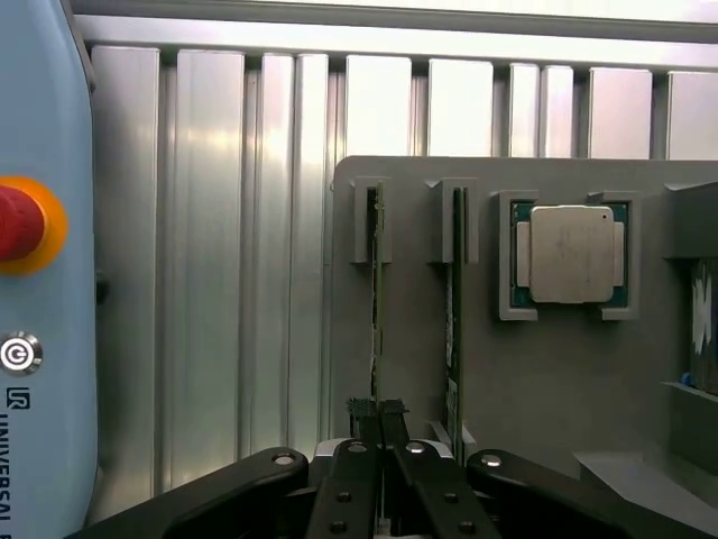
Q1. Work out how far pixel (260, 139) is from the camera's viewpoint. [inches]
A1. 8.4 inches

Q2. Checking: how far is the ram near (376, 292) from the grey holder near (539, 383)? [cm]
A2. 9.0 centimetres

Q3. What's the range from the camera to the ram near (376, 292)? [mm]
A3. 196 millimetres

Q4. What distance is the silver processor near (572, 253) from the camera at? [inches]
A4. 7.6 inches

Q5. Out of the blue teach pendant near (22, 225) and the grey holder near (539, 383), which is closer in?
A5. The blue teach pendant

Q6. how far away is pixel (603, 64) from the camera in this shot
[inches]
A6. 8.5 inches

